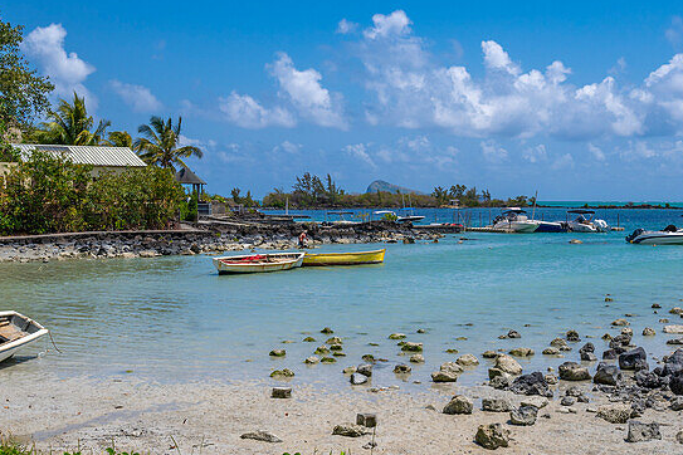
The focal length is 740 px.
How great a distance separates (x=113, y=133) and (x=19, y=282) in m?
48.1

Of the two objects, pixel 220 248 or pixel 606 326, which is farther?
pixel 220 248

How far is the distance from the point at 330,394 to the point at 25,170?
143 feet

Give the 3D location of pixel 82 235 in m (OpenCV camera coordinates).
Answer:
(-16.96, 0.69, 49.87)

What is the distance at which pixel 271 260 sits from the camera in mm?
36165

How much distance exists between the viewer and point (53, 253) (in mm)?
43778

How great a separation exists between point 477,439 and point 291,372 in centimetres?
507

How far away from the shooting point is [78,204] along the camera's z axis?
52792mm

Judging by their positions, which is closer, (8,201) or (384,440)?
(384,440)

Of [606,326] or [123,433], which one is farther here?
[606,326]

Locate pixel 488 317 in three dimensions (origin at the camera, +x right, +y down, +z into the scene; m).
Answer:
(4.34, 2.67, 21.48)

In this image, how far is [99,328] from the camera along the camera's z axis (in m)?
18.9

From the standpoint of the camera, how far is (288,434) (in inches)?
371

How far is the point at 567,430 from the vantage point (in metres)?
9.67

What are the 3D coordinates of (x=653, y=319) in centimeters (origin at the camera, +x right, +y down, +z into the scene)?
(910, 271, 2105)

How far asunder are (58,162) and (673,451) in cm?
4854

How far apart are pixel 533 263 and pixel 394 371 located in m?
33.2

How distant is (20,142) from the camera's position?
56.3 m

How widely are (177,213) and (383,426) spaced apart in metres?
52.3

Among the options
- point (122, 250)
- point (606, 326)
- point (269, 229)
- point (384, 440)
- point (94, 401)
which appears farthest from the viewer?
point (269, 229)

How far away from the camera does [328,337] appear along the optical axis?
58.3 feet

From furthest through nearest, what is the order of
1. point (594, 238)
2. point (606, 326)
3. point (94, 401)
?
point (594, 238), point (606, 326), point (94, 401)

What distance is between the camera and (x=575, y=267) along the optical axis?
4225 cm
